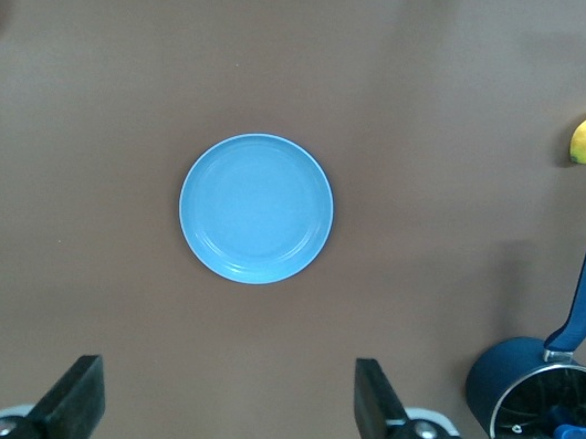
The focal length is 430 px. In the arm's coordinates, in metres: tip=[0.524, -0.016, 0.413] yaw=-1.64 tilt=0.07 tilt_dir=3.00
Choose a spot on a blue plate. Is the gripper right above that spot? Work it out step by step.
Blue plate: pixel (257, 195)
Where the gripper would land: (251, 198)
Offset right in the image ~ 0.008 m
Offset up in the image ~ 0.005 m
Image right, in the arm's axes = (cos(yaw), sin(yaw)) = (cos(-1.64), sin(-1.64)) = (-0.069, -0.998)
Image up, in the arm's axes = (-sin(yaw), cos(yaw)) = (0.998, -0.069)
Move = offset right * image right + offset up * image up = 0.008 * (-0.069, -0.998) + 0.005 * (0.998, -0.069) = (0.004, -0.008) m
Target = tip + move = (0.524, -0.016) + (0.004, -0.008) = (0.528, -0.024) m
Length of the move = sqrt(0.004**2 + (-0.008)**2) = 0.009 m
Lined up (within 0.02 m)? 0.009 < 0.02, so yes
